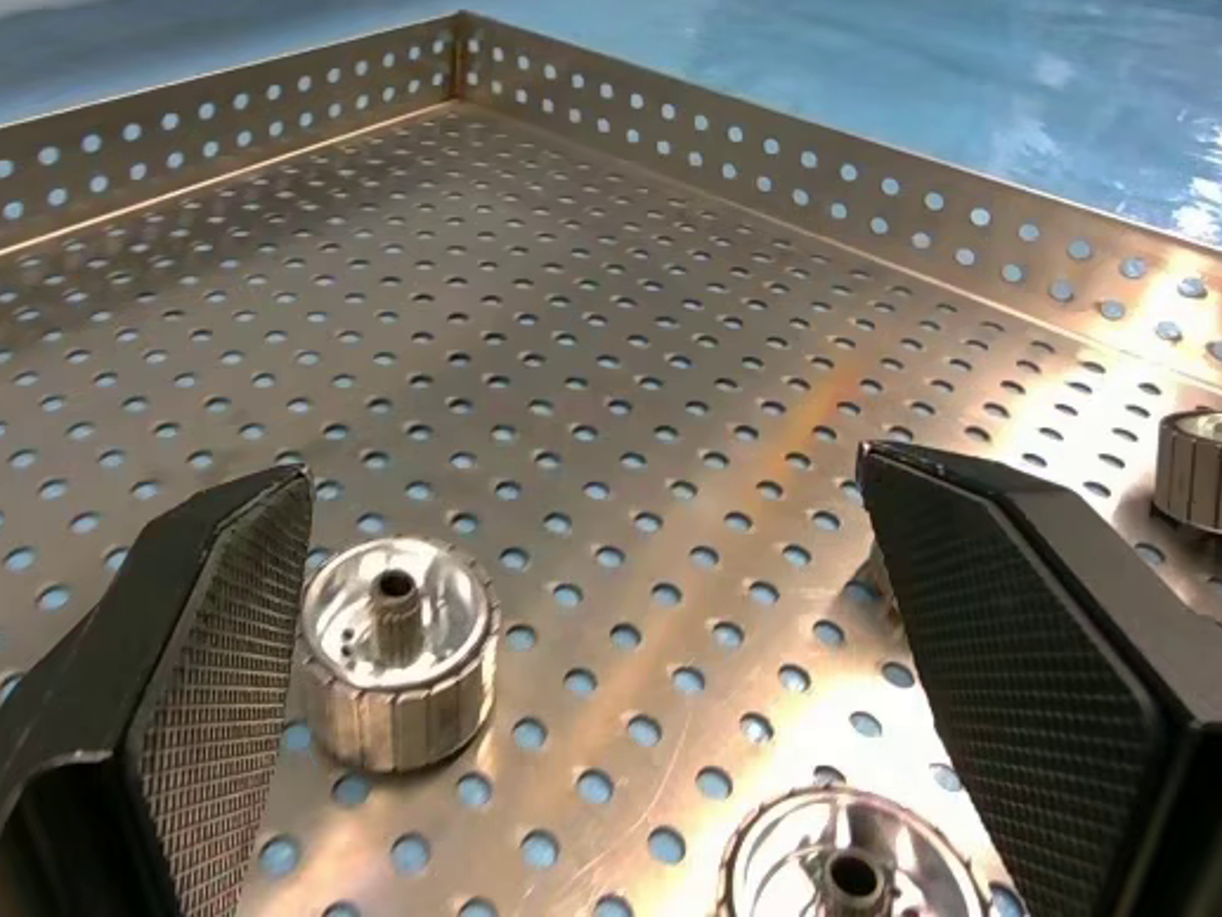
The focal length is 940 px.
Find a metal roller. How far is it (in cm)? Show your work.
Location: (398, 610)
Edges: (400, 537), (400, 769)
Apparent size = 769 − 537 = 232 px
Physical size ≈ 4.3 cm
Depth = focal length × physical size ÷ apparent size = 940 × 4.3 ÷ 232 = 17.4 cm
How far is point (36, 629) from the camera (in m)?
0.201
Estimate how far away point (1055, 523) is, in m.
0.077
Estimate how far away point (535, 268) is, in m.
0.344
